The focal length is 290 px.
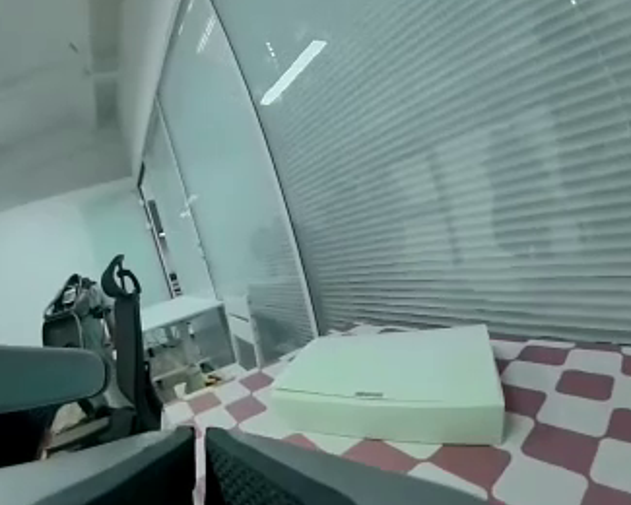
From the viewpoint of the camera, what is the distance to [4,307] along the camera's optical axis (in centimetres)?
220.6

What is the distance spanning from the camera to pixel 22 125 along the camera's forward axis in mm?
2230

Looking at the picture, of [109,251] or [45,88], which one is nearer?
[45,88]

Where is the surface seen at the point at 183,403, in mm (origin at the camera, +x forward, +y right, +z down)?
(538, -266, 330)

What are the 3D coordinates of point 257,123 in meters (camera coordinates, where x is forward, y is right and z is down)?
(1.077, -0.195, -0.493)

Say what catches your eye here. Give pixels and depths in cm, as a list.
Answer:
- folder (389,383): 40.0 cm

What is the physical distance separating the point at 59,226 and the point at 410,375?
4.048 m

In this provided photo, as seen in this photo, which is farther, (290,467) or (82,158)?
(82,158)

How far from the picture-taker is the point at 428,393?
0.359 meters

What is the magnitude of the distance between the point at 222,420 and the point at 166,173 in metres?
2.308

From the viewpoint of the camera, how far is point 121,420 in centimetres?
82.2

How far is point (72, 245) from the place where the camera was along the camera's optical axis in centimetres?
279.6

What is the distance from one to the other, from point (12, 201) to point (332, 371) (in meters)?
4.353

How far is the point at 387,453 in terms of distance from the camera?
33.9 centimetres

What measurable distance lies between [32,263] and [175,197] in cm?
242.4

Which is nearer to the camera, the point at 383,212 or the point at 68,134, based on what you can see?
the point at 383,212

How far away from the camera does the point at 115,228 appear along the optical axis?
3.104m

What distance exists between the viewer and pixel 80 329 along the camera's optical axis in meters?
1.294
